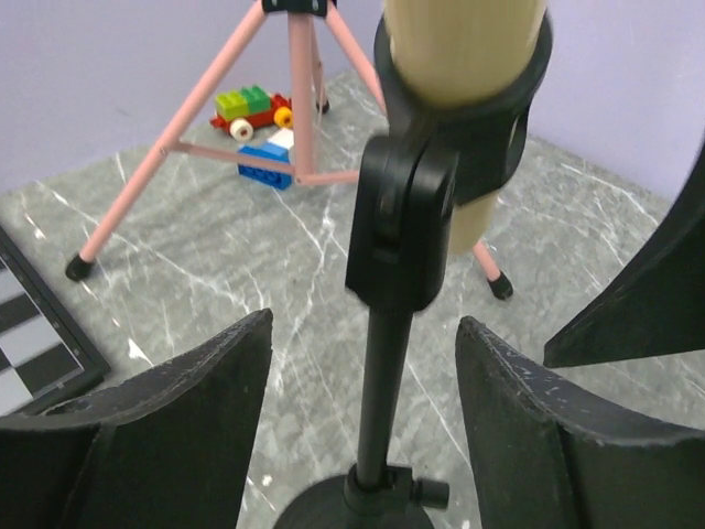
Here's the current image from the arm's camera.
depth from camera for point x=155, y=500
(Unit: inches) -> 3.0
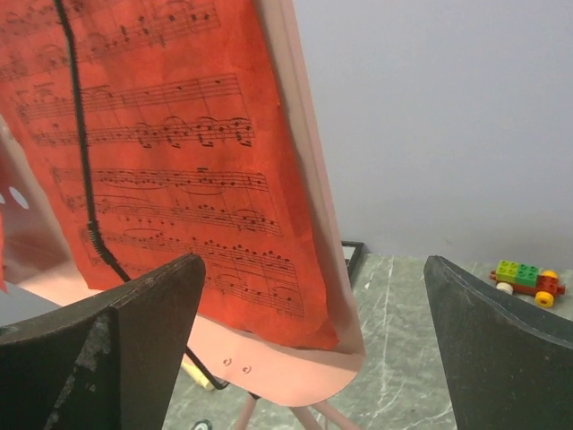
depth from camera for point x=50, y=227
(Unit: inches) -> 12.5
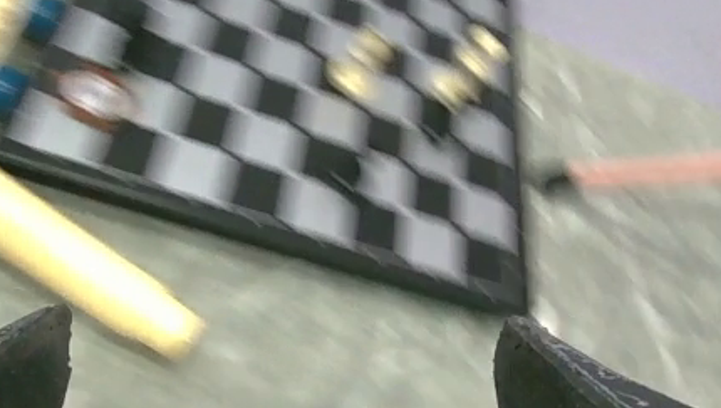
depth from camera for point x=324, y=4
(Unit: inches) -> 20.3
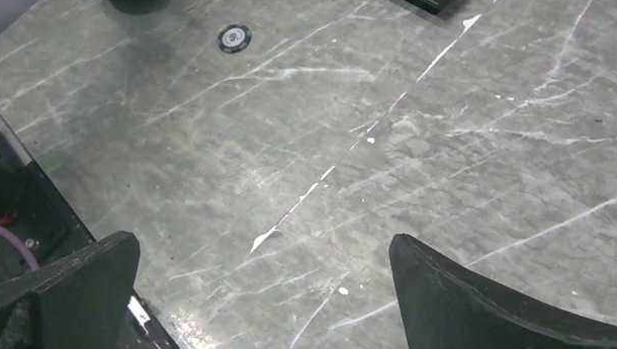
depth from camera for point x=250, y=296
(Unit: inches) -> 14.8
